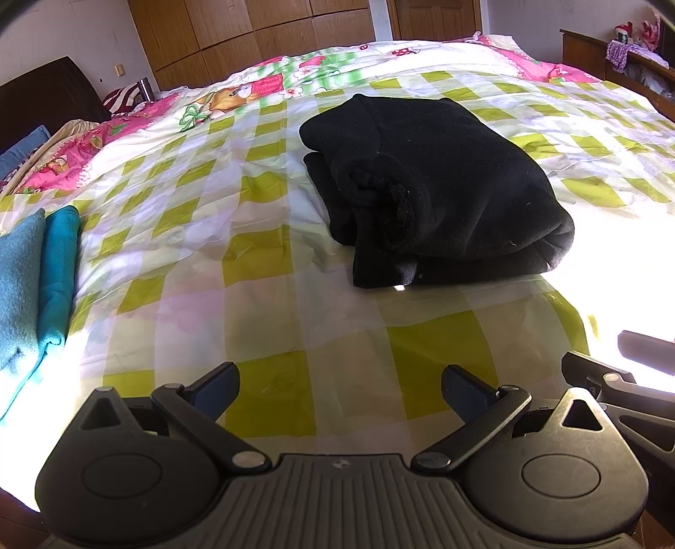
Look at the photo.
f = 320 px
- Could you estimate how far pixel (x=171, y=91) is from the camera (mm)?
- It's roughly 1380 mm from the lens.
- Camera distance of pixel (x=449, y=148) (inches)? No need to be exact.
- Around 8 in.
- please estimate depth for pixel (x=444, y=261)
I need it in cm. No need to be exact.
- It's roughly 18 cm from the lens.
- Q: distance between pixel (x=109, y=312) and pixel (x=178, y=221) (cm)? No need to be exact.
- Roughly 12 cm in a straight line.
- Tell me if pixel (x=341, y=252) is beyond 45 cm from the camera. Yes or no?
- no
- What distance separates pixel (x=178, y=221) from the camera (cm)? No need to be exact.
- The depth is 30 cm.
